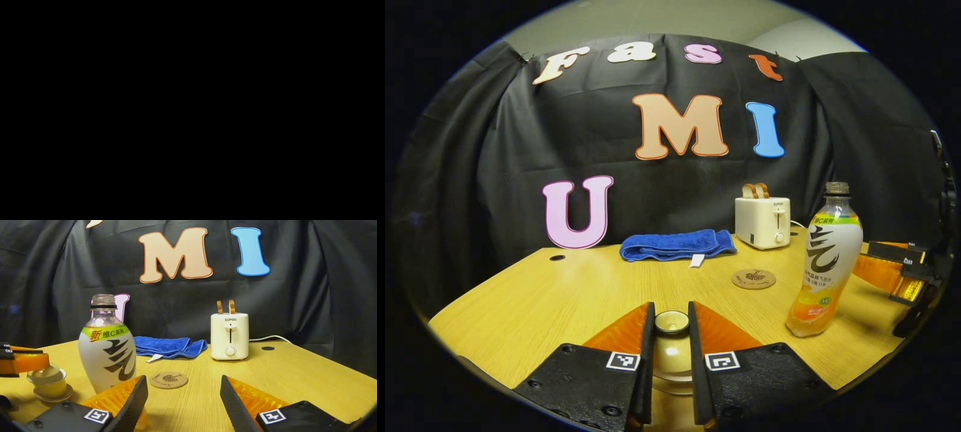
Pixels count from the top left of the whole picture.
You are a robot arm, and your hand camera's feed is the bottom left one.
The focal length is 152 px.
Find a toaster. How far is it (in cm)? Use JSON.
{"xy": [230, 335], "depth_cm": 50.6}
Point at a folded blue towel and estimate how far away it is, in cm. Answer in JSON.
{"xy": [169, 346], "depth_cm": 63.1}
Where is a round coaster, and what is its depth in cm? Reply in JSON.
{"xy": [168, 380], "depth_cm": 36.1}
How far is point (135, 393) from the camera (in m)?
0.106
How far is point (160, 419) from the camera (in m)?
0.201
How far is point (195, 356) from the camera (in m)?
0.558
